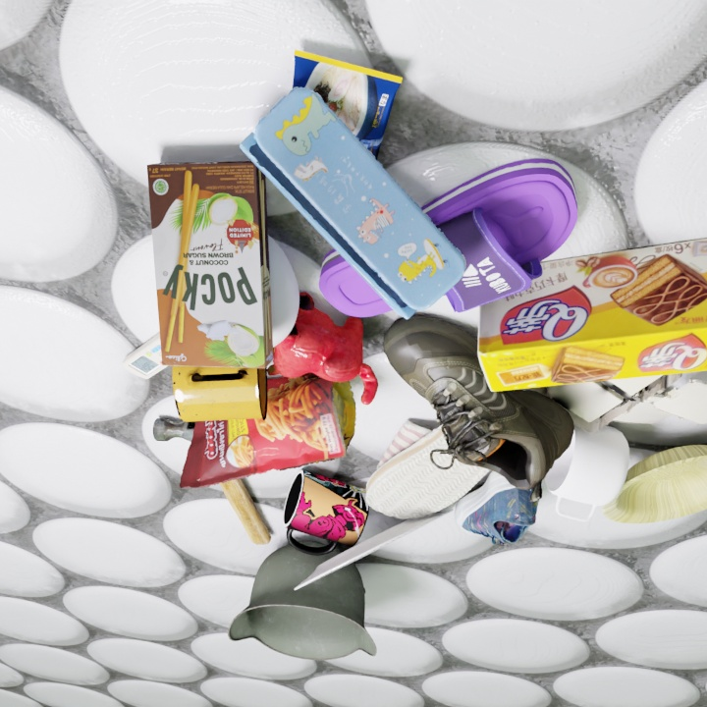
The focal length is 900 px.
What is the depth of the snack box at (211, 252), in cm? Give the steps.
Edge pixels: (204, 163), (216, 366)
Real span across the line of sight ~ 18.8 cm
Apparent span = sqrt((216 - 204)**2 + (366 - 163)**2) = 203 px
Distance from the camera = focal length * real span / apparent span = 900 * 18.8 / 203 = 83.3 cm
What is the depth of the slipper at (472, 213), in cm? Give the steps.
Edge pixels: (332, 306), (573, 184)
Real span across the line of sight ~ 25.0 cm
Apparent span = sqrt((573 - 332)**2 + (306 - 184)**2) = 270 px
Distance from the camera = focal length * real span / apparent span = 900 * 25.0 / 270 = 83.3 cm
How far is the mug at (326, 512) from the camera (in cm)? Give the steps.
Edge pixels: (283, 513), (368, 513)
Real span across the line of sight ~ 11.7 cm
Apparent span = 368 - 283 = 85 px
Distance from the camera = focal length * real span / apparent span = 900 * 11.7 / 85 = 123.9 cm
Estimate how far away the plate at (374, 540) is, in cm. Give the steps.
Edge pixels: (295, 589), (446, 510)
Real span across the line of sight ~ 23.4 cm
Apparent span = sqrt((446 - 295)**2 + (589 - 510)**2) = 170 px
Distance from the camera = focal length * real span / apparent span = 900 * 23.4 / 170 = 123.9 cm
